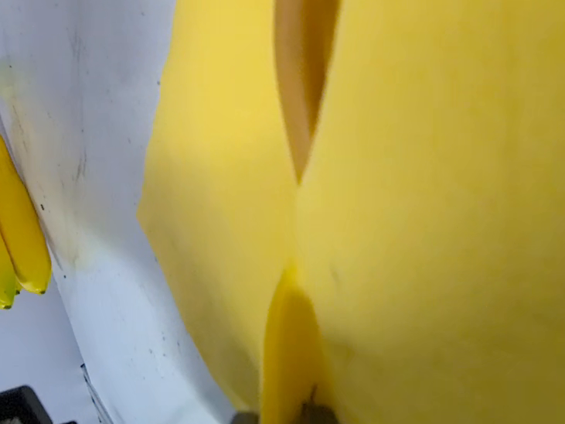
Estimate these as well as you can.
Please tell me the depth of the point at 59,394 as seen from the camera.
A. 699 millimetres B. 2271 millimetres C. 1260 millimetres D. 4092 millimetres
A

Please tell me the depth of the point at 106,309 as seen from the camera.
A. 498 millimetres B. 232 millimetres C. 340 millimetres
C

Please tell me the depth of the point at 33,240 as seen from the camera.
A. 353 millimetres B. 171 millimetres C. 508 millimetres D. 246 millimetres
C

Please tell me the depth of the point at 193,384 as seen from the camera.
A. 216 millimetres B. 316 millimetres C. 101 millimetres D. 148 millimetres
A

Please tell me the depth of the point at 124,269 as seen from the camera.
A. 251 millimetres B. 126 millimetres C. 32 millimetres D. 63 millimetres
A

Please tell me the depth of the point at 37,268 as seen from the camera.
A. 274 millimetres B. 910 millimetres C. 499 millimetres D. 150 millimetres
C

